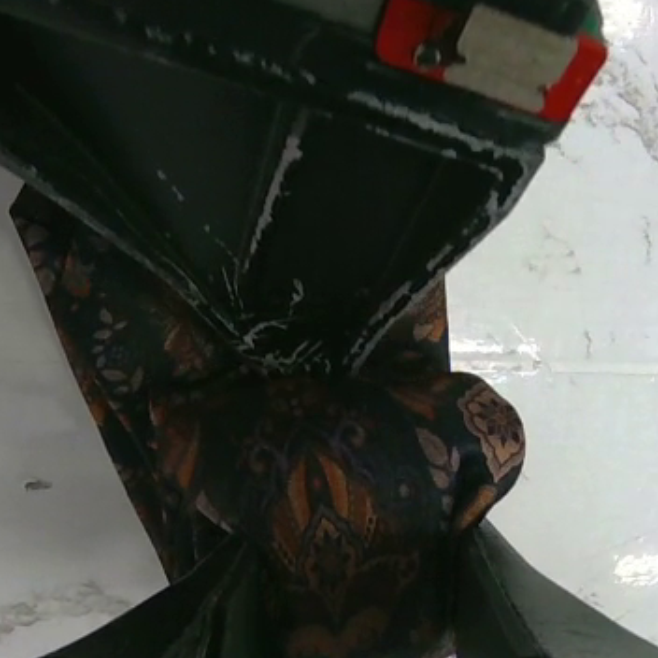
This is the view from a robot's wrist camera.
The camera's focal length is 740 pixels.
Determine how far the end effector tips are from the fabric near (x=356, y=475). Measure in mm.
32
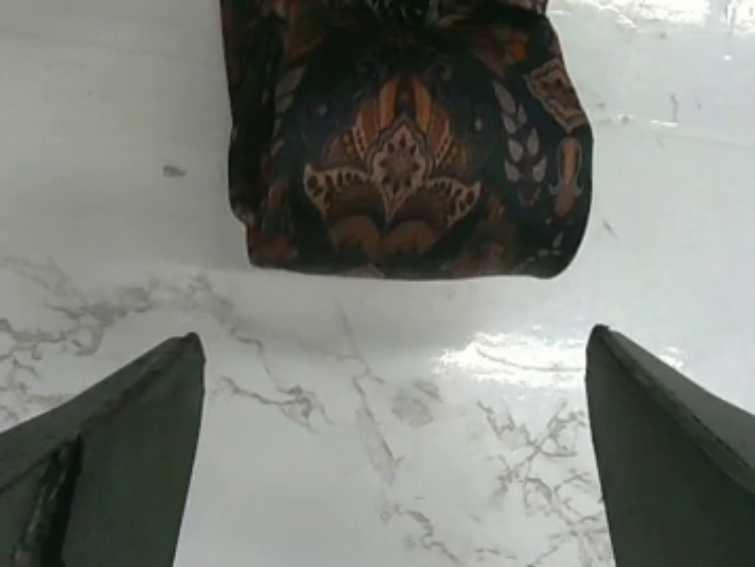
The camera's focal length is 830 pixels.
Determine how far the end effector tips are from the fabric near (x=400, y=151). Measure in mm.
36
